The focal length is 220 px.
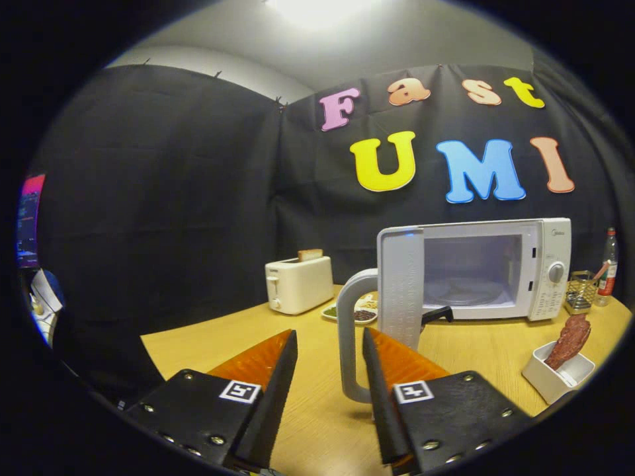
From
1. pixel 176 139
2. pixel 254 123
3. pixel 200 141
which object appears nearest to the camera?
pixel 176 139

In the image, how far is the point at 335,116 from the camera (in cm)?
99.9

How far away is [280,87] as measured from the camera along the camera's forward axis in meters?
1.649

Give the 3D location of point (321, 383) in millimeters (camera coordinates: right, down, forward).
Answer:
(1, 237, 244)

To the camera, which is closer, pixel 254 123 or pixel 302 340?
pixel 302 340

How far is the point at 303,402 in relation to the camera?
0.661ft

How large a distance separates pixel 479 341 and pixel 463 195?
2.038 ft

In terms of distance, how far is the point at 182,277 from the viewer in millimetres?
716

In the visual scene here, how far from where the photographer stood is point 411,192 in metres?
0.772

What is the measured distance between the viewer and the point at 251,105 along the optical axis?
1020 millimetres

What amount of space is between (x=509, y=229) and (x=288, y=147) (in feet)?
3.721

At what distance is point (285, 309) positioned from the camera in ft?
1.784

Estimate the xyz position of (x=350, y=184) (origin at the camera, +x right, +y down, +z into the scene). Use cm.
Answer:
(14.2, -27.5, 92.7)

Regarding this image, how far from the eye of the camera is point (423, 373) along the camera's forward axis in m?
0.073

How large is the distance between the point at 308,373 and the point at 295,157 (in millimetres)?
1103

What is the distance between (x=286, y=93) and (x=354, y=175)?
1639 mm

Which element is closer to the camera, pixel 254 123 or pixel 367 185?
pixel 367 185
